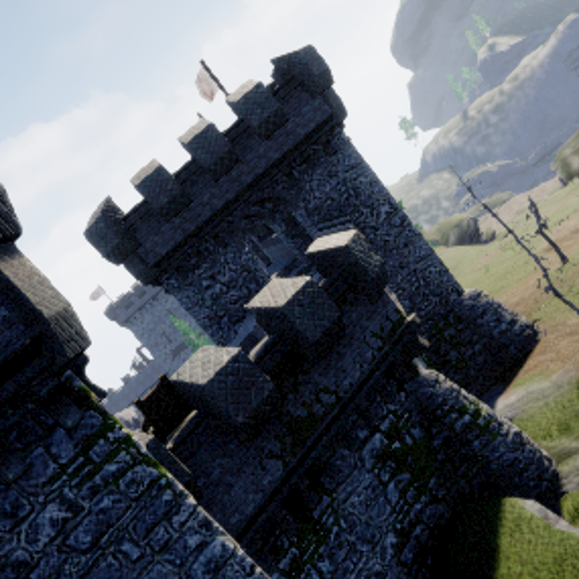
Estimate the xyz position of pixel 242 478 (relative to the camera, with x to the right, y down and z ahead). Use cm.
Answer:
(-110, 458, 1514)

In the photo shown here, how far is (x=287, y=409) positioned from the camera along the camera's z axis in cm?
1636

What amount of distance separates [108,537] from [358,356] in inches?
407

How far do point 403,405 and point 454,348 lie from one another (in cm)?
999

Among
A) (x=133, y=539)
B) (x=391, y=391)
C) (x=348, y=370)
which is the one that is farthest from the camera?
(x=391, y=391)

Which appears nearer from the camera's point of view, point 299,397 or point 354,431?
point 299,397

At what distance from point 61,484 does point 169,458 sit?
5013mm

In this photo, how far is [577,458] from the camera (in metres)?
19.3

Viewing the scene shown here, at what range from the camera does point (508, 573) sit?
618 inches

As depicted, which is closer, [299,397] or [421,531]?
[299,397]

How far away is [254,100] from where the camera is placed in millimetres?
26454

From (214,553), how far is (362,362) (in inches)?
367

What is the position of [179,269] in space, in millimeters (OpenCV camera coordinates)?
(-4449, -658, 26953)

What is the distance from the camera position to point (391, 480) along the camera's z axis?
17.9 m

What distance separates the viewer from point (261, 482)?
50.4ft

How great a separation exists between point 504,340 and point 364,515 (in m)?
13.4

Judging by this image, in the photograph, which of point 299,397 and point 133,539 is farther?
point 299,397

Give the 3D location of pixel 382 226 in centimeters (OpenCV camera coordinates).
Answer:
(407, -253, 2833)

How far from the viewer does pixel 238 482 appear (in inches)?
593

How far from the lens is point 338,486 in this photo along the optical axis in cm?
1698

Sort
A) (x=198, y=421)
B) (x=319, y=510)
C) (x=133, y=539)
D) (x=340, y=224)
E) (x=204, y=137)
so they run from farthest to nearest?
(x=204, y=137) > (x=340, y=224) > (x=319, y=510) > (x=198, y=421) > (x=133, y=539)

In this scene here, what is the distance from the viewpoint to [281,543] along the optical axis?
15620 mm

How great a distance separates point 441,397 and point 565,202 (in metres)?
51.8
